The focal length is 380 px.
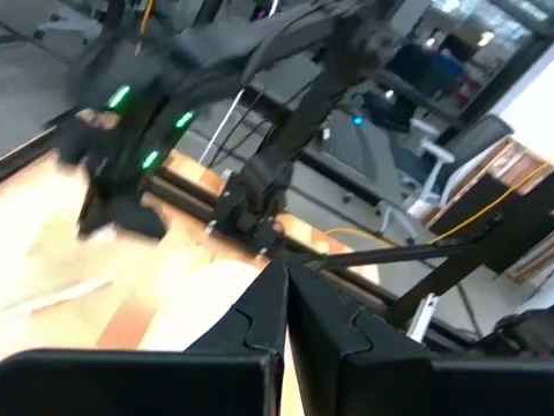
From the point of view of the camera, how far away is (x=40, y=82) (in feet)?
7.157

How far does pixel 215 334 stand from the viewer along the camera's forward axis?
0.063 m

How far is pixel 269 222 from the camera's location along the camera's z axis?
723mm

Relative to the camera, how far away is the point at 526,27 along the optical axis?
302.9 cm

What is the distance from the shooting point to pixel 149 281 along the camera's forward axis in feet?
1.756

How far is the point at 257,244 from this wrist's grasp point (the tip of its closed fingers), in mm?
588

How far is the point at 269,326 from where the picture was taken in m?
0.067

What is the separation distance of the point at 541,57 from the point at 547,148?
69.4 centimetres

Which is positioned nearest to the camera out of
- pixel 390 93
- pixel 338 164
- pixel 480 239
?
pixel 480 239

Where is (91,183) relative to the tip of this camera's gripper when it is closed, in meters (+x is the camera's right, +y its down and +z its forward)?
(-0.209, -0.048, 0.293)

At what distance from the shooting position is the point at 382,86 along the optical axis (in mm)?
3572

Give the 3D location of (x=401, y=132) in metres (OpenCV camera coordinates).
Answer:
(1.089, -0.669, 3.394)

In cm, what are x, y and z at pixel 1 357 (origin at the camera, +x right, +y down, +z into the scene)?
(-28.8, 15.7, 36.5)

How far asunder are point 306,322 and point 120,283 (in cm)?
48.7

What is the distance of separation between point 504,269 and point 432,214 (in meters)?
0.920

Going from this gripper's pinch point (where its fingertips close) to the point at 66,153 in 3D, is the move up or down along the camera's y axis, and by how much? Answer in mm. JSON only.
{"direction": "up", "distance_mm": 72}

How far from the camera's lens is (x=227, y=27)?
0.398m

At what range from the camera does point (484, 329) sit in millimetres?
2763

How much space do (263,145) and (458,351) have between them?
0.583 metres

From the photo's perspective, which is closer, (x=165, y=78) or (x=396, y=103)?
(x=165, y=78)

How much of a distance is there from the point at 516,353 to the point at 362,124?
959mm

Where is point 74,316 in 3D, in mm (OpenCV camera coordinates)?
(-249, 132, 437)

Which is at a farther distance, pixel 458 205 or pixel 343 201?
pixel 458 205

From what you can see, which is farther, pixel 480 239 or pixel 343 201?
pixel 343 201

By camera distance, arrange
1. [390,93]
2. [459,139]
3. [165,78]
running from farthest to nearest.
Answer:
[390,93] > [459,139] > [165,78]

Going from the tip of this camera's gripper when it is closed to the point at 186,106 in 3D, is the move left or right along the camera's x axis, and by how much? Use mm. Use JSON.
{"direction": "left", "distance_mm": 92}

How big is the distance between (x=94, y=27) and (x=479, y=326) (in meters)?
3.636
